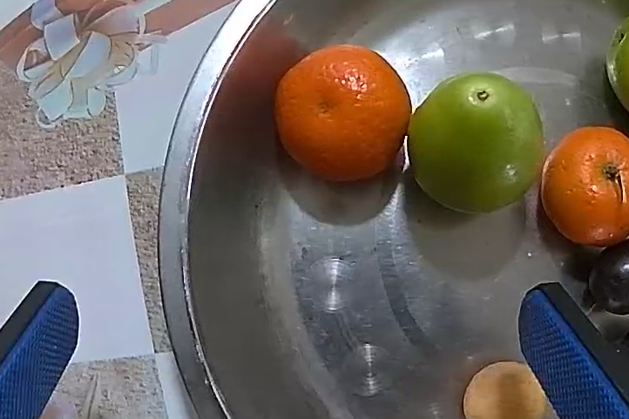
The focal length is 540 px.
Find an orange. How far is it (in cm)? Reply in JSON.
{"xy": [342, 108], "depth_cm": 14.1}
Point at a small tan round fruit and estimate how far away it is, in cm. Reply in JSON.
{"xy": [503, 403], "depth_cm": 12.9}
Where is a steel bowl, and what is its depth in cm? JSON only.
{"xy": [333, 321], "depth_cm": 15.6}
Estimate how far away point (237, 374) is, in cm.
13.2
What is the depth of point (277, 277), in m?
0.158
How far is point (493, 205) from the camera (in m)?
0.136
